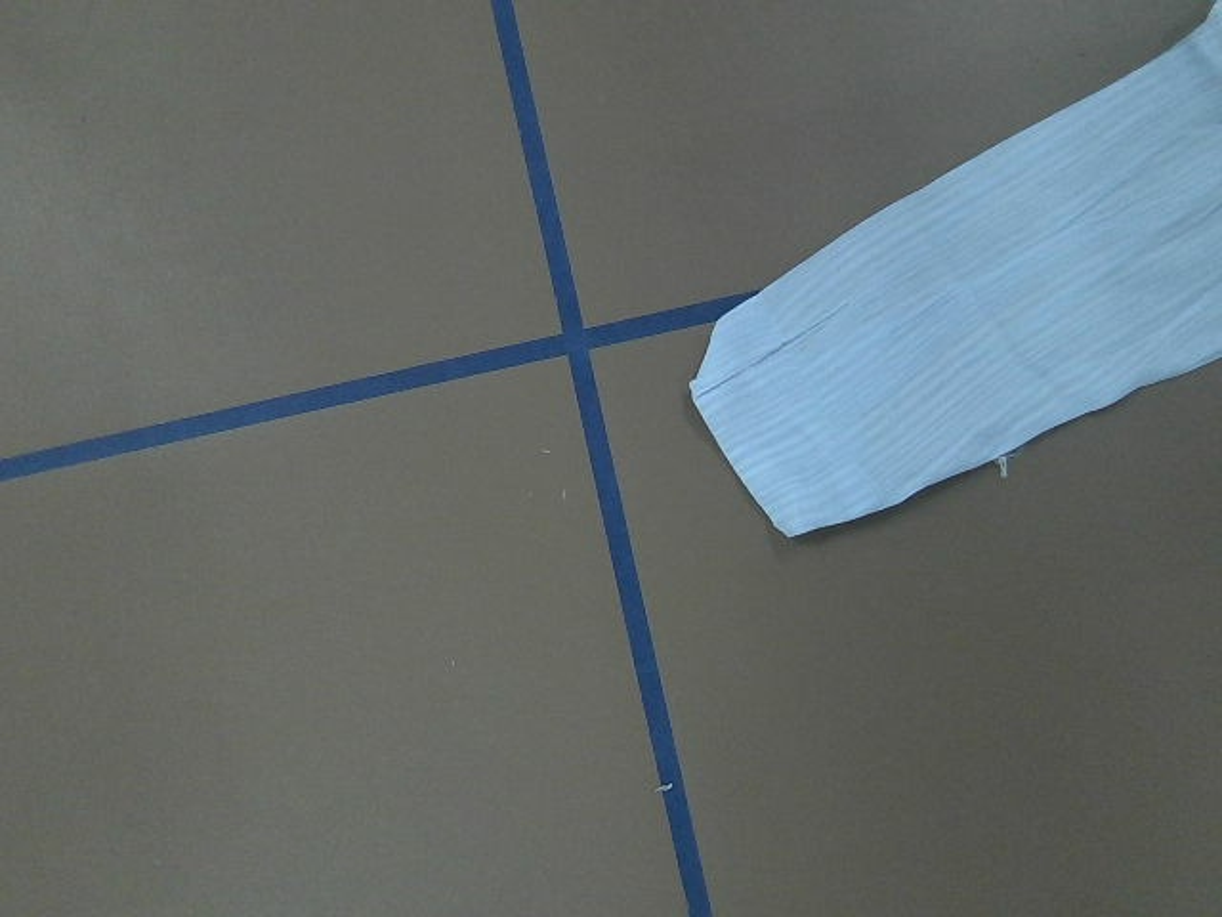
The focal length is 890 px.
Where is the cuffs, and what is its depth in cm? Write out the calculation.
Position in the image: (821, 423)
Endpoints: (941, 177), (1087, 413)
Size in the image = sqrt((1087 - 941)^2 + (413 - 177)^2) = 278 px
Actual size: about 12.5 cm
Depth = focal length * actual size / size in the image = 890 * 12.5 / 278 = 40.0 cm
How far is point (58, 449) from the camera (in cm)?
41.5
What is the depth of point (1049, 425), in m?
0.395
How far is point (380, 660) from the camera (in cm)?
40.2
